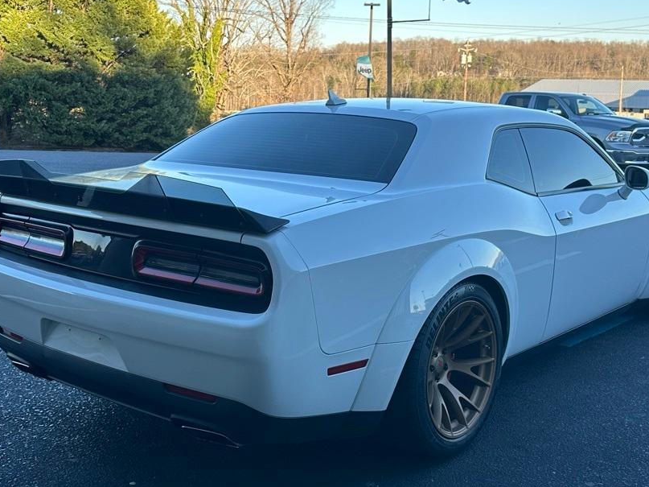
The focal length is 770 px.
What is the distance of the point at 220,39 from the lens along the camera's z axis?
35.7m

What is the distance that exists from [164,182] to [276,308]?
0.71 m

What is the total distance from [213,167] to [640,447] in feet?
7.57

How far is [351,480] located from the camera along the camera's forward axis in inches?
117

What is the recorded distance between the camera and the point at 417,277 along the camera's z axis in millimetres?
2793

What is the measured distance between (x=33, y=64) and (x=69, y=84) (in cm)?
122

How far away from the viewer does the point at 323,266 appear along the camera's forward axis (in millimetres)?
2454

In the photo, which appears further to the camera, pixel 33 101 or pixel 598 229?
pixel 33 101

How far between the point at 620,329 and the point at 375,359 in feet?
9.87

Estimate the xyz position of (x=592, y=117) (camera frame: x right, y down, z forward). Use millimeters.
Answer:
(5850, -2741, 16624)

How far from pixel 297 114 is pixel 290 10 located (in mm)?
40569

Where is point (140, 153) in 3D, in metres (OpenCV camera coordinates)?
(-5.64, -2.76, 23.87)

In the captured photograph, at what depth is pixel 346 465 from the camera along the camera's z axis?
3.10 m

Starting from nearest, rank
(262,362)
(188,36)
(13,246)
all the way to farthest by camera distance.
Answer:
(262,362) → (13,246) → (188,36)

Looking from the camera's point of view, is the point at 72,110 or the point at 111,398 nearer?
the point at 111,398

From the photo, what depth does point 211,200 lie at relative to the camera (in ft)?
8.12

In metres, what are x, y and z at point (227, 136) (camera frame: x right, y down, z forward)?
(-0.49, -0.55, 3.97)

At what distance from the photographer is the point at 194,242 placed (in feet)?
8.23

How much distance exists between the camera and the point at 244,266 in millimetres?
2444

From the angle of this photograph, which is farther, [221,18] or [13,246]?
[221,18]

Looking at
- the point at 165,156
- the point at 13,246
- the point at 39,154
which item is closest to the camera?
the point at 13,246

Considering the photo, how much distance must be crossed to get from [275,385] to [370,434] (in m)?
0.62

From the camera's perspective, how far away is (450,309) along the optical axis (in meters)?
2.94
